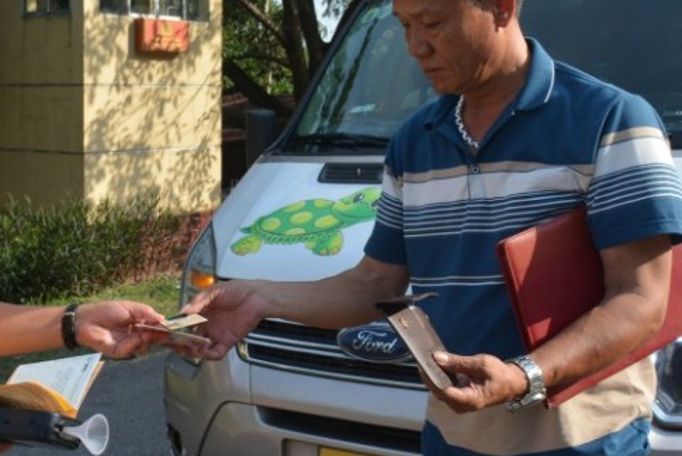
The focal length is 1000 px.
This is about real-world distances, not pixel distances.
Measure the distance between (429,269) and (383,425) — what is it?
83cm

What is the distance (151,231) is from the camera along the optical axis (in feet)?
32.1

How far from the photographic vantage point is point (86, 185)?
10.7m

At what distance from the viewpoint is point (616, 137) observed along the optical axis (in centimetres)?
203

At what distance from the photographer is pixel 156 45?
37.1 ft

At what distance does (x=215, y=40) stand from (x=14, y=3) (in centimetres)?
250

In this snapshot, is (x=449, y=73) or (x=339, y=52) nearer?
(x=449, y=73)

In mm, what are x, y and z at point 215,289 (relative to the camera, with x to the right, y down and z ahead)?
(-322, 156, 2573)

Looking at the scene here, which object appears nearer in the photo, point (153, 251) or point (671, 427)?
point (671, 427)

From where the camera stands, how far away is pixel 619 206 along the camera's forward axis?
6.45 ft

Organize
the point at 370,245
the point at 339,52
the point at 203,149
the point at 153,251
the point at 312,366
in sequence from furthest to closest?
the point at 203,149 > the point at 153,251 > the point at 339,52 > the point at 312,366 > the point at 370,245

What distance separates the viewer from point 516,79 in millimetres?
2170

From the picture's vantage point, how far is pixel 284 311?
2.54 m

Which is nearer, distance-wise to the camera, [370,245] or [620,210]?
[620,210]

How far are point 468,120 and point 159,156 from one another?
9.66 meters

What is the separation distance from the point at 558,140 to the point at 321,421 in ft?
4.54

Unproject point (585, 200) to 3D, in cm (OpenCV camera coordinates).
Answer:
(48, -6, 204)

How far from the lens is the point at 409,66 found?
13.6 feet

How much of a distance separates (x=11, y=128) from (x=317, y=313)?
31.6ft

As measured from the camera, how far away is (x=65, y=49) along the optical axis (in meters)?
10.7

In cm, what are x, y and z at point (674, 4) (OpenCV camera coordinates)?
(122, -83, 377)

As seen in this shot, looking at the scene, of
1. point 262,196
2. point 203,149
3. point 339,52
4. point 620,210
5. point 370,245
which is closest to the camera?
point 620,210

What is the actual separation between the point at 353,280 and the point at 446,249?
37cm
